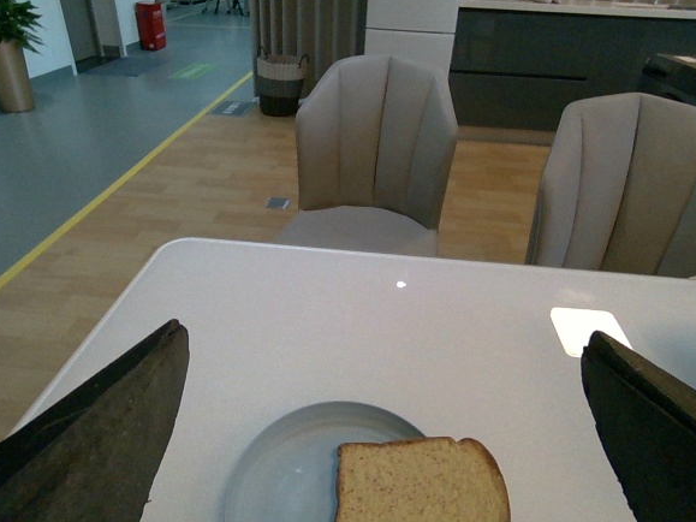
So is the plate at (285, 474) left of the fingers, or right of them?
a) right
b) left
b

Tell me the horizontal and vertical moves to align the end effector with the bread at (424, 479).
a) 6.3 centimetres to the right, 30.7 centimetres up
b) 6.3 centimetres to the left, 30.7 centimetres down
c) 6.3 centimetres to the right, 30.7 centimetres down
d) 6.3 centimetres to the left, 30.7 centimetres up
c

how far ahead along the gripper direction is the plate at (285, 474)
a) 35.5 centimetres
b) 19.6 centimetres
b

Along the approach direction, how far must the gripper still advance to reach the bread at (424, 479)?
a) 9.0 centimetres
b) 17.0 centimetres
b

